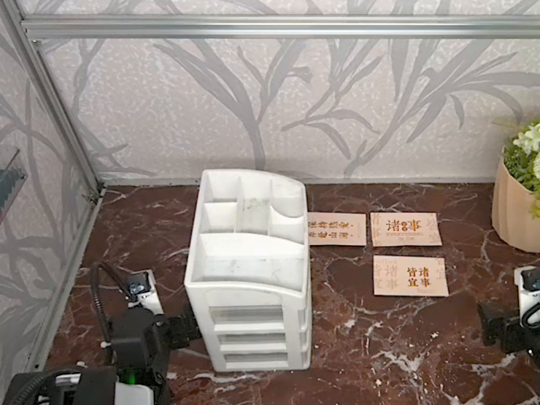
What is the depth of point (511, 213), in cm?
104.3
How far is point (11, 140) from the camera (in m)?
0.971
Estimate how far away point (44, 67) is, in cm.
101.2
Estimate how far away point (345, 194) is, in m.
1.216
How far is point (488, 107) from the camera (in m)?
1.136
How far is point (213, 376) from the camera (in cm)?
93.8
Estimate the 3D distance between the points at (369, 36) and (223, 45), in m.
0.275
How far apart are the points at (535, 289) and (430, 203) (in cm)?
40.8
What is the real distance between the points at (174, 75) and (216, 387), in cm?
60.4
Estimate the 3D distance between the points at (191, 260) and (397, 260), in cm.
46.7
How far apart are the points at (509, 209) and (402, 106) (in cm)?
30.6
